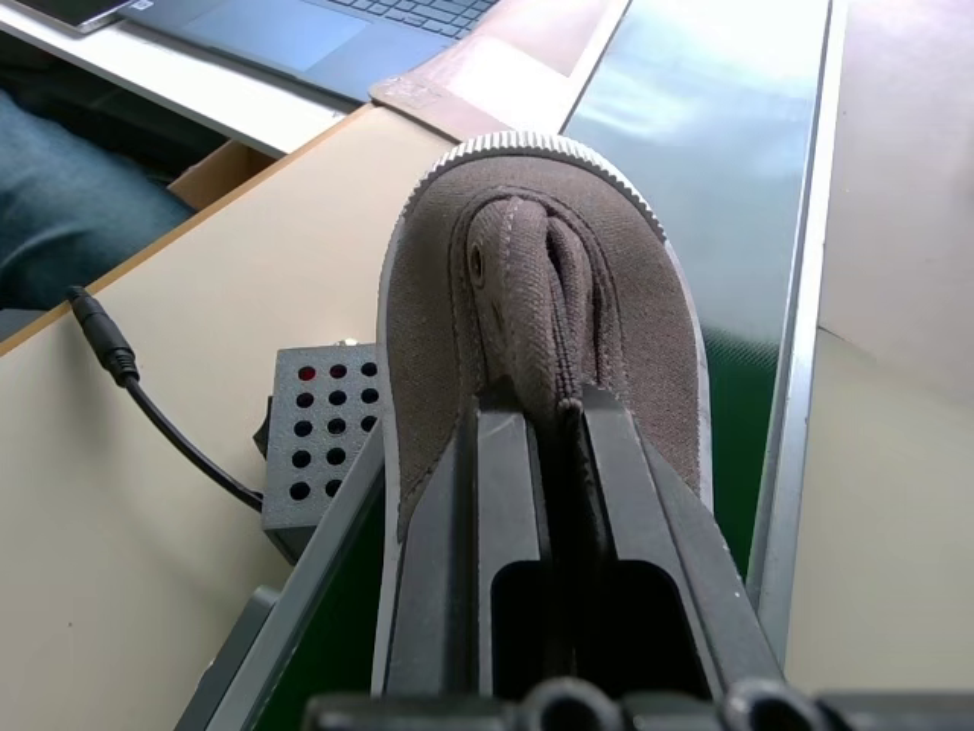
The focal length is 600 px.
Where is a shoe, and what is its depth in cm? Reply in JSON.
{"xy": [533, 273], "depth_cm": 9.7}
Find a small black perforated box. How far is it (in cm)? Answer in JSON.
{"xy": [326, 387], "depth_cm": 17.0}
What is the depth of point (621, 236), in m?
0.122
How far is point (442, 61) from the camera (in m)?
0.315
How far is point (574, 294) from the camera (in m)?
0.104
